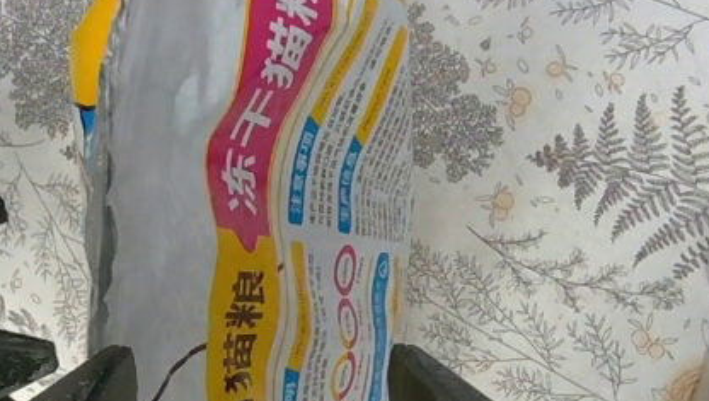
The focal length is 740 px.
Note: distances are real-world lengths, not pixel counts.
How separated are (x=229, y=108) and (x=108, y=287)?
2.35 inches

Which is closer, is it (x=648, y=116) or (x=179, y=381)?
(x=179, y=381)

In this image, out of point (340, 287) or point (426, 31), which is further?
point (426, 31)

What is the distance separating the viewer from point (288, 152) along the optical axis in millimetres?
221

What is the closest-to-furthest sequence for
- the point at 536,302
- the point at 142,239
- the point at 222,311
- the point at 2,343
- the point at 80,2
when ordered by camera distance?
the point at 142,239, the point at 222,311, the point at 2,343, the point at 536,302, the point at 80,2

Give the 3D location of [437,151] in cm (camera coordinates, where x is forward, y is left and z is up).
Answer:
(44.3, -4.6, 2.8)

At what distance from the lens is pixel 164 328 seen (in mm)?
172

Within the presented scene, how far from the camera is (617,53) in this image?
1.455ft

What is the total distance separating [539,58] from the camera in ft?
1.47

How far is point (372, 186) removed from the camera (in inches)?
10.91

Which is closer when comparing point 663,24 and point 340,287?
point 340,287

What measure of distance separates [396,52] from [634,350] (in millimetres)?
242

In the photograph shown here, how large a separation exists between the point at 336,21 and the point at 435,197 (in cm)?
22.0

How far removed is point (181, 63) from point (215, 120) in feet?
0.06

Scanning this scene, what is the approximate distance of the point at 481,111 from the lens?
44.4 centimetres

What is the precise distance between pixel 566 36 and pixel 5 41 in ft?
1.15

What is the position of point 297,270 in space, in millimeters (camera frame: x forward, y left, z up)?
(227, 18, -22)

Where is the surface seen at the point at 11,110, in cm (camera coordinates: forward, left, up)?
(46.6, 22.5, 6.0)

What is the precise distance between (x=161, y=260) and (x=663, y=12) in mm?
368

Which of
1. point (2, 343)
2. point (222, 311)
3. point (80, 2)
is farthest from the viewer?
point (80, 2)

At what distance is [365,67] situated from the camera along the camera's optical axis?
9.95 inches

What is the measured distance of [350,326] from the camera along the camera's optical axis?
26.3cm

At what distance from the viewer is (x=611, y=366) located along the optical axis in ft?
1.38
